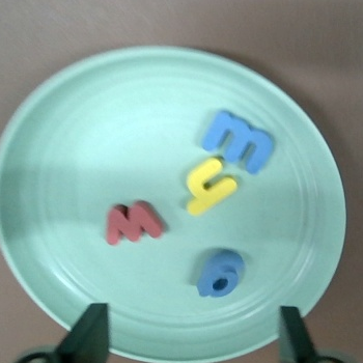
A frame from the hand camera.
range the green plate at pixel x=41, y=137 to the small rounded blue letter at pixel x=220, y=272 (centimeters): 13.3
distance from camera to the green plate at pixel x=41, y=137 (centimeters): 22.5
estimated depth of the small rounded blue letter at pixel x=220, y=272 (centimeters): 25.4
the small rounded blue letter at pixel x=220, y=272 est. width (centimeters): 2.4
